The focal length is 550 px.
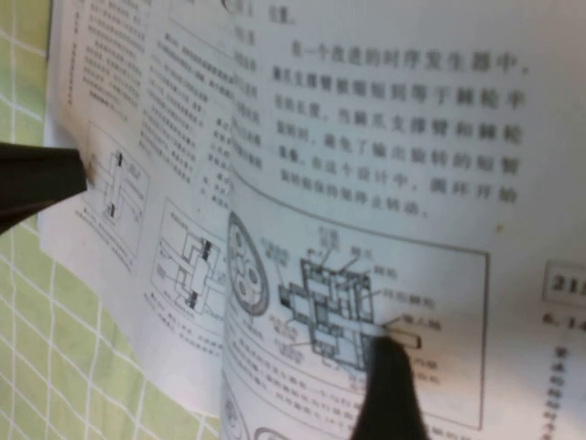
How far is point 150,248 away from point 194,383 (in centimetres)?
6.7

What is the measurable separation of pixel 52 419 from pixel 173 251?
0.241 meters

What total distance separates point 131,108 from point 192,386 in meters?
0.134

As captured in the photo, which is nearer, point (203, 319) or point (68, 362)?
point (203, 319)

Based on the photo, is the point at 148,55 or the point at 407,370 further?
the point at 148,55

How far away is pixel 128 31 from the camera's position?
247 millimetres

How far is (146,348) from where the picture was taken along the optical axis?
0.281 meters

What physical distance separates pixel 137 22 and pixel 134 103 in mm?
35

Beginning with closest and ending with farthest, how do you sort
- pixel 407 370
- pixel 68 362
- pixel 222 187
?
pixel 407 370 → pixel 222 187 → pixel 68 362

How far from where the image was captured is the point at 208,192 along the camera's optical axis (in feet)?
0.736

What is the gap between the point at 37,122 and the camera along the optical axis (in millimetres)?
313

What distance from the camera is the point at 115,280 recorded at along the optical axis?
0.966 feet

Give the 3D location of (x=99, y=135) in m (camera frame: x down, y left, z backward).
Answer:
(-0.047, 0.094, -0.280)

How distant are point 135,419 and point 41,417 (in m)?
0.121

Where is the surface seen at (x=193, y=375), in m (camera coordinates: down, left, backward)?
(0.069, 0.043, -0.260)

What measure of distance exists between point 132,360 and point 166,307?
9.0 cm

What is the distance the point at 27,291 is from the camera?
14.85 inches

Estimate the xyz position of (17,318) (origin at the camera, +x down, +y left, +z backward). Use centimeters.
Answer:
(6.5, 19.2, -39.8)

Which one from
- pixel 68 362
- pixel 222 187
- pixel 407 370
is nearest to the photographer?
pixel 407 370

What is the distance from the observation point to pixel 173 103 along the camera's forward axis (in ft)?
0.760

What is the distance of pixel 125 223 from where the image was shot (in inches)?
10.92

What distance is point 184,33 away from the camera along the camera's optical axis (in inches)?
8.64
